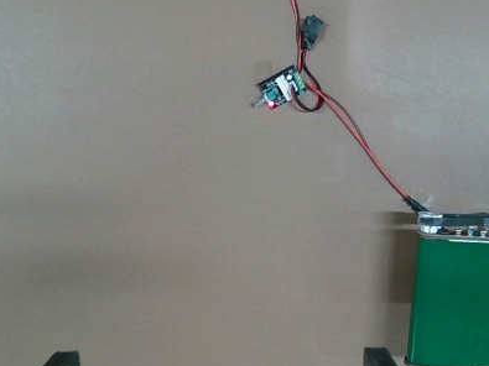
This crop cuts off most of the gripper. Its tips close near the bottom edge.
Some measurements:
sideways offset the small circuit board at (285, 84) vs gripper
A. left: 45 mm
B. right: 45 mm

B

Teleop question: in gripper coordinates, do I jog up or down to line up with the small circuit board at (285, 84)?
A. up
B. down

A

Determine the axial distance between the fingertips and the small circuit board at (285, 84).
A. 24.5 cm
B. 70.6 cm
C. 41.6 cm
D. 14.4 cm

C

